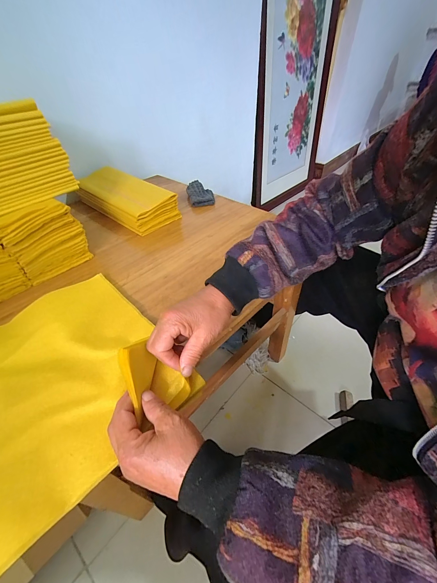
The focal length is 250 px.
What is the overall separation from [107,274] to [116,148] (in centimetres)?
57.4

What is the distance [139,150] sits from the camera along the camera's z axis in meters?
0.885

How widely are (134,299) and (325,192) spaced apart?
332 millimetres

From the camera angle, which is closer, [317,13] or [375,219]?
[375,219]

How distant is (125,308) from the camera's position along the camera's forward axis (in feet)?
1.305

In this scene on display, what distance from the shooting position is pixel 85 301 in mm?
401

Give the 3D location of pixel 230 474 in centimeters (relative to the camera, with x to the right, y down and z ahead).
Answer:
(1.0, 15.3, 20.8)

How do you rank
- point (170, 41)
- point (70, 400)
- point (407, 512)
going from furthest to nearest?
point (170, 41), point (70, 400), point (407, 512)

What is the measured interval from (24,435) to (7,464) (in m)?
0.025

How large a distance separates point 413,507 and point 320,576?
0.275ft

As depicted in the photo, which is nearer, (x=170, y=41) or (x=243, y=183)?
(x=170, y=41)

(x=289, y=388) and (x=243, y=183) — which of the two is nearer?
(x=289, y=388)

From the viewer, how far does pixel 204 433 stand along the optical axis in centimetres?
67.9

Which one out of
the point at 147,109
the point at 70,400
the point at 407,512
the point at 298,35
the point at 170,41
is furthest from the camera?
the point at 298,35

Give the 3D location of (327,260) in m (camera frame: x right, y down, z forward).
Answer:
(0.152, -0.043, 0.346)

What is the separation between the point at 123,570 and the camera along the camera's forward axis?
0.511 m

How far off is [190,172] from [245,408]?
40.47 inches

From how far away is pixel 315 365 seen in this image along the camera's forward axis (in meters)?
0.811

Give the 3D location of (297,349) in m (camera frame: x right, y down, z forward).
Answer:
(0.271, 0.199, 0.853)

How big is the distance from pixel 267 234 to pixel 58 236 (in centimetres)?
38.6

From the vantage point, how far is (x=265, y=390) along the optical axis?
0.778m

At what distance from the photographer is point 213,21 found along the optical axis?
2.119 ft

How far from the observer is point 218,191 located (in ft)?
4.416
